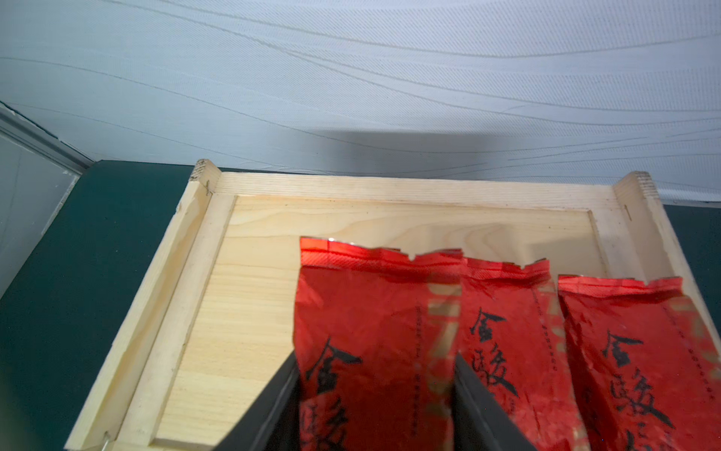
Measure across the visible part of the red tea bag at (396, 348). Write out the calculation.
Actual span ≈ 4.6 cm
Opposite edges: (294, 343), (455, 352)
Apparent span = √((455 - 294)² + (352 - 343)²) = 161 px
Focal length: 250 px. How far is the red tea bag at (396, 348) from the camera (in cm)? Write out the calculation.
Distance = focal length · actual span / apparent span = 250 · 4.6 / 161 = 7.1 cm
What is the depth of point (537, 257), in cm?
16.2
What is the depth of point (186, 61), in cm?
30.6
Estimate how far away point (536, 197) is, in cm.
17.5
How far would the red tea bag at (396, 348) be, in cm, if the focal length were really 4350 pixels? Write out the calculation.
Distance = focal length · actual span / apparent span = 4350 · 4.6 / 161 = 124.3 cm
